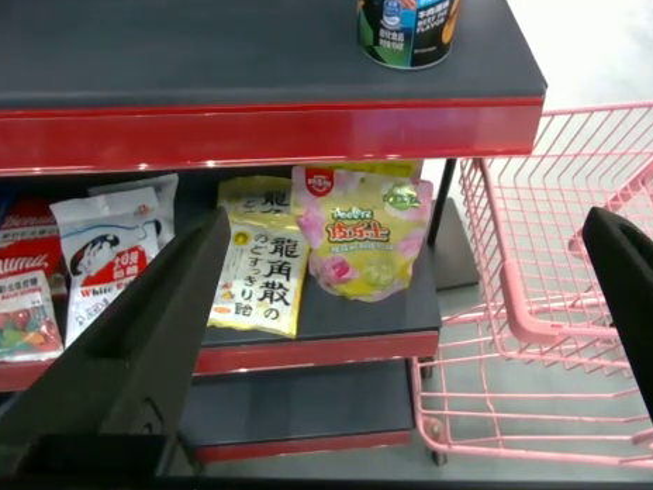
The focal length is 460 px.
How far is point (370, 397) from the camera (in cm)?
99.1
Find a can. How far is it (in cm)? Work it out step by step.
Pixel: (406, 13)
Opposite edges: (358, 27), (453, 27)
Size in pixels = 453 - 358 = 95 px
Physical size ≈ 6.1 cm
Distance = focal length * physical size / size in pixels = 460 * 6.1 / 95 = 29.5 cm
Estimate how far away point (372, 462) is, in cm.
102.2
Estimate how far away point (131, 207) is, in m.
0.687
